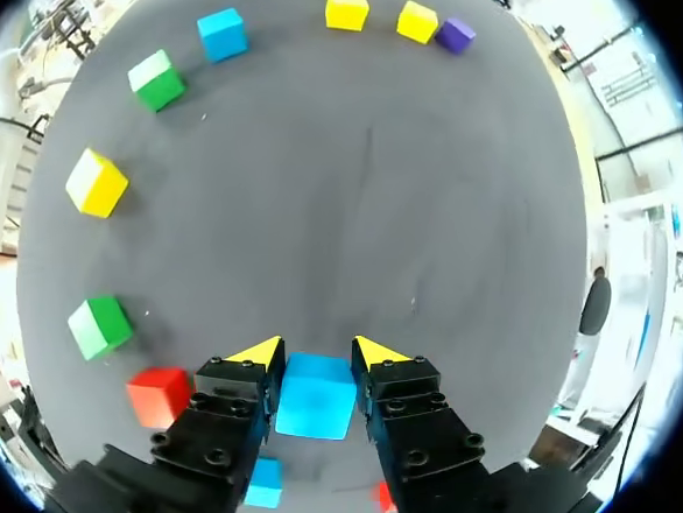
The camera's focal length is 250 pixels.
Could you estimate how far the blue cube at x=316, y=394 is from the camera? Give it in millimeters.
Somewhere near 82 millimeters.
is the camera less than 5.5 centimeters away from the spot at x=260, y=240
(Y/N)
N
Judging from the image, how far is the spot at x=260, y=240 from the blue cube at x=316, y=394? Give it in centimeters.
Around 8.4 centimeters.
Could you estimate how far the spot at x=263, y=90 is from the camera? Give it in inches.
Looks like 5.1 inches.
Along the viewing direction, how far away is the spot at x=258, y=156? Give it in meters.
It's about 0.129 meters away.
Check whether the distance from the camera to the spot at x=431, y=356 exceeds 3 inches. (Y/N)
Y
